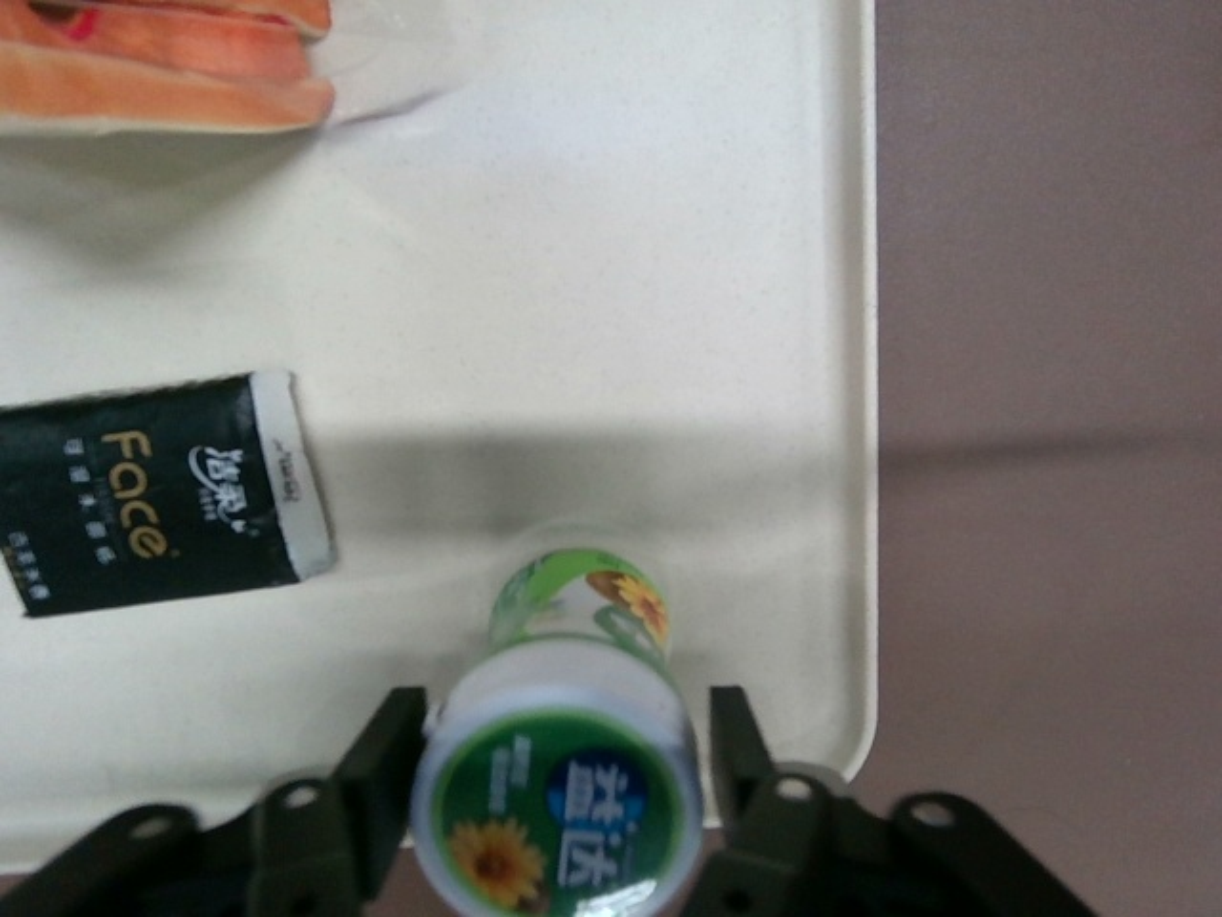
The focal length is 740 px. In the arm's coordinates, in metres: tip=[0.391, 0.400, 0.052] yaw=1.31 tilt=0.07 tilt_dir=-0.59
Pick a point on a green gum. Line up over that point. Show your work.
Green gum: at (568, 767)
Going straight down, the gripper lands at: (573, 712)
Error right in the picture ≈ 0.001 m
Error up in the picture ≈ 0.003 m
Picture right, in the arm's axes = (cos(yaw), sin(yaw)) = (cos(1.31), sin(1.31)) = (0.258, 0.966)
Picture up, in the arm's axes = (-sin(yaw), cos(yaw)) = (-0.966, 0.258)
Move = error right · picture right + error up · picture up = 0.001 · (0.258, 0.966) + 0.003 · (-0.966, 0.258) = (-0.003, 0.002) m
New position = tip + move = (0.391, 0.400) + (-0.003, 0.002) = (0.388, 0.402) m
Length of the move = √((-0.003)² + 0.002²) = 0.004 m
Lined up before the move (within 0.02 m)? 0.004 < 0.02, so yes
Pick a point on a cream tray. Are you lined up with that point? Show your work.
Cream tray: at (631, 251)
Going straight down, the gripper lands at: (573, 712)
Error right in the picture ≈ 0.013 m
Error up in the picture ≈ 0.099 m
Picture right, in the arm's axes = (cos(yaw), sin(yaw)) = (cos(1.31), sin(1.31)) = (0.258, 0.966)
Picture up, in the arm's axes = (-sin(yaw), cos(yaw)) = (-0.966, 0.258)
Move = error right · picture right + error up · picture up = 0.013 · (0.258, 0.966) + 0.099 · (-0.966, 0.258) = (-0.092, 0.038) m
New position = tip + move = (0.391, 0.400) + (-0.092, 0.038) = (0.299, 0.438) m
Length of the move = √((-0.092)² + 0.038²) = 0.100 m
Lined up (within 0.02 m)? 0.100 ≥ 0.02, so no
